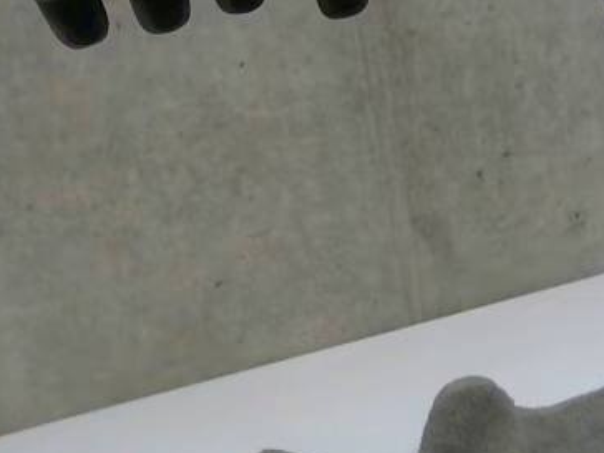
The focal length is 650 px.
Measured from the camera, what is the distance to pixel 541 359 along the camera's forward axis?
576 mm

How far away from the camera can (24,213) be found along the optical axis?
2.189 feet

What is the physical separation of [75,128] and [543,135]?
1.661 ft

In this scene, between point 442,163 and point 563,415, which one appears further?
point 442,163

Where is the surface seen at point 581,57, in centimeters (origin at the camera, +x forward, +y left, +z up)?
(72.3, -32.3, 19.6)

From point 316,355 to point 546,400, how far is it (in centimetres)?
28.1

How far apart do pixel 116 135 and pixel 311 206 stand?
21.0cm

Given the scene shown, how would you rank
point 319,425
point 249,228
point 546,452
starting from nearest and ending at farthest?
1. point 546,452
2. point 319,425
3. point 249,228

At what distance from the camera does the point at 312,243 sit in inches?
28.00

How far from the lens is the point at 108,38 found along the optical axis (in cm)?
65.2

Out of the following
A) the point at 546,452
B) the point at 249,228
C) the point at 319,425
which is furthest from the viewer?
the point at 249,228

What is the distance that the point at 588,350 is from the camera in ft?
1.868

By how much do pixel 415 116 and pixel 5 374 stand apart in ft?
1.652

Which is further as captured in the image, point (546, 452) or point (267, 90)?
point (267, 90)

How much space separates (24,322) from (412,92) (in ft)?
1.539

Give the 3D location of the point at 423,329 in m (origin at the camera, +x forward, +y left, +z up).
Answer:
(0.721, -0.137, -0.115)

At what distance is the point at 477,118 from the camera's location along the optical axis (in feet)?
2.350

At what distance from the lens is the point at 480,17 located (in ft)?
2.294

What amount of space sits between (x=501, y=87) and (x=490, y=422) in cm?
43.2

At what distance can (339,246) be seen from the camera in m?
0.716

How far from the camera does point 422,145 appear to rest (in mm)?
712

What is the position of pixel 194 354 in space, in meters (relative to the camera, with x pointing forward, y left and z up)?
(0.711, 0.113, -0.137)

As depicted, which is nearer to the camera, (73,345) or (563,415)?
(563,415)
